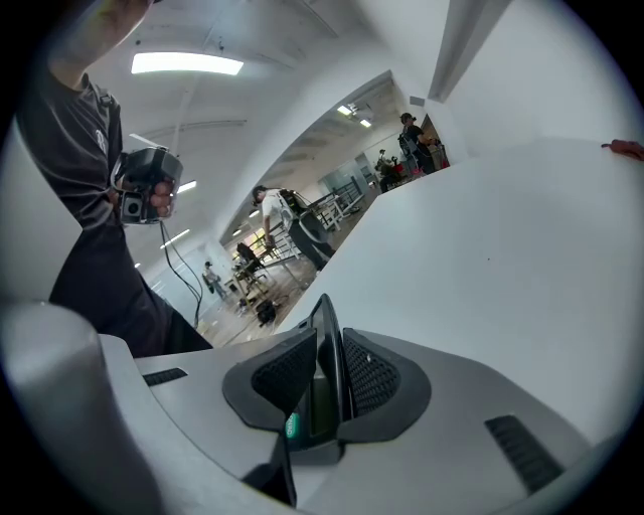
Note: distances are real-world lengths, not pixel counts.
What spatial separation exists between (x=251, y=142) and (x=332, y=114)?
171.1 centimetres

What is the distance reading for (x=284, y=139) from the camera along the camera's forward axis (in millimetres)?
2179

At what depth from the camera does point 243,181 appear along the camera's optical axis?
3.083 m

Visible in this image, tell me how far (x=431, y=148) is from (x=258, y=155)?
310.3 cm

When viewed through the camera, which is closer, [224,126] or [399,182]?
[224,126]

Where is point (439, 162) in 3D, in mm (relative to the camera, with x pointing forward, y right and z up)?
(1896, 1866, 1497)

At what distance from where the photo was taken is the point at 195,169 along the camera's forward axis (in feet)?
8.032

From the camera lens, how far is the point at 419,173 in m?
1.471

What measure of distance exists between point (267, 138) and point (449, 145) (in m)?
2.869

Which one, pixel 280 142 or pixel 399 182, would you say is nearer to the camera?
pixel 280 142

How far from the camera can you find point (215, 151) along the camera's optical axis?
2.440 m

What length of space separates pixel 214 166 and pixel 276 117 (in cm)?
192.7

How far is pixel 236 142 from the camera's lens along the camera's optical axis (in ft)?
8.367

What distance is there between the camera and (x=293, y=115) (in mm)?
1885

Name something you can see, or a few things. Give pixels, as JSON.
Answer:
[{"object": "calculator", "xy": [325, 374]}]

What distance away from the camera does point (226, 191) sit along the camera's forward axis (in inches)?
133.99

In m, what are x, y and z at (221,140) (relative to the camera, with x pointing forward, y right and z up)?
(2.294, -2.077, 2.314)
